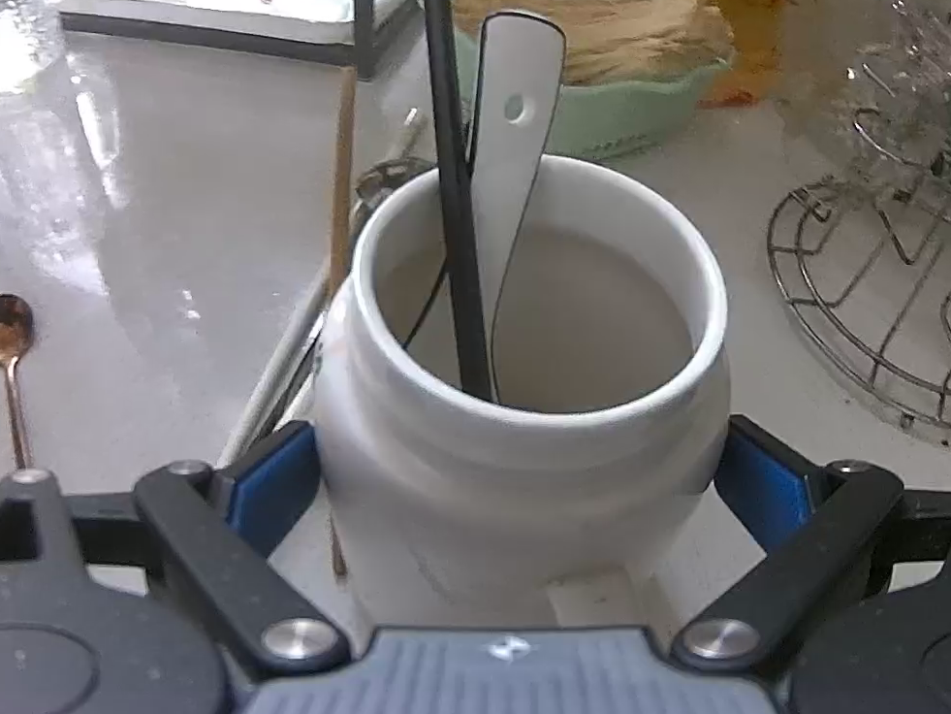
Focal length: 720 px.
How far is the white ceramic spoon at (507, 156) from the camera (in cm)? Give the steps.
Real span ≈ 5.8 cm
Edges: (485, 329), (527, 12)
Span in the image = √((527 - 485)² + (329 - 12)²) = 320 px
Depth = focal length × real span / span in the image = 720 × 5.8 / 320 = 13.1 cm
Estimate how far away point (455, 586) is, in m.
0.107
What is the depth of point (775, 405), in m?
0.261
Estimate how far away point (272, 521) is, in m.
0.100
